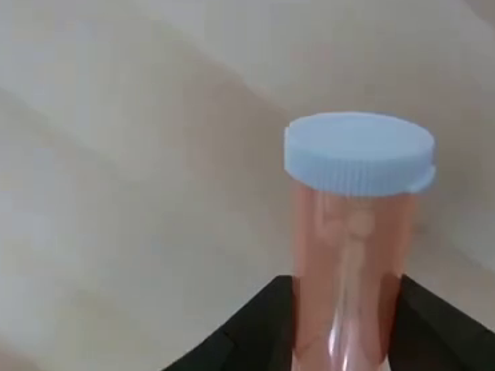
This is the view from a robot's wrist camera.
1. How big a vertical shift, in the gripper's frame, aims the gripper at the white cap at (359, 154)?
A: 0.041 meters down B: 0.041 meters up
B
